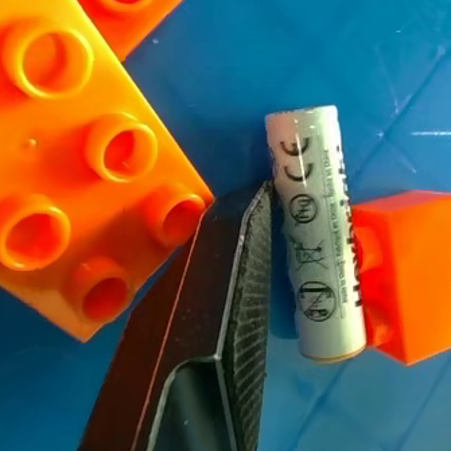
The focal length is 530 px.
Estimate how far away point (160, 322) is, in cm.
6.8
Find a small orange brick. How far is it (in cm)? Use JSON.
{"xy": [412, 273], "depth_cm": 10.1}
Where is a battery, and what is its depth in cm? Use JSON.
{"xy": [318, 234], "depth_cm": 9.6}
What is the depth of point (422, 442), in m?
0.123
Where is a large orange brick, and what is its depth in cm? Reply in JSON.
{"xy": [15, 116], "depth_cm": 6.8}
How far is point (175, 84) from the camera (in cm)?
9.2
